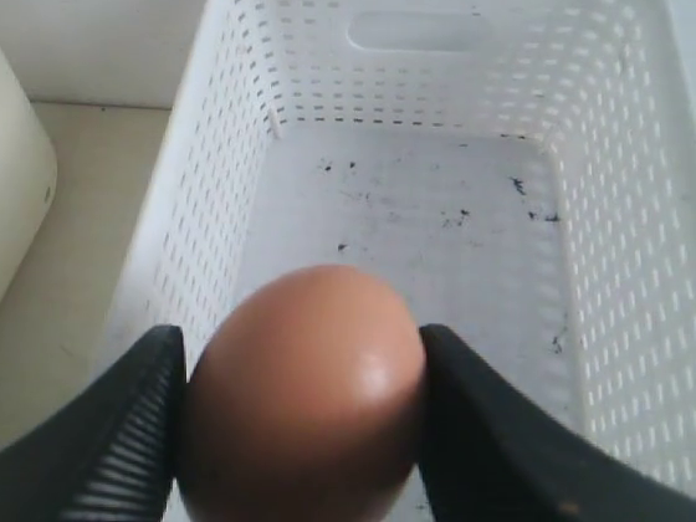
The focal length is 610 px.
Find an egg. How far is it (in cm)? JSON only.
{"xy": [302, 419], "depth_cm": 9.0}
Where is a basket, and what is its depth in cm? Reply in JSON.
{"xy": [465, 129], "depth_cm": 27.1}
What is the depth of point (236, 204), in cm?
24.1
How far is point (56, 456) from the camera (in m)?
0.073
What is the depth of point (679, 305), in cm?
15.8
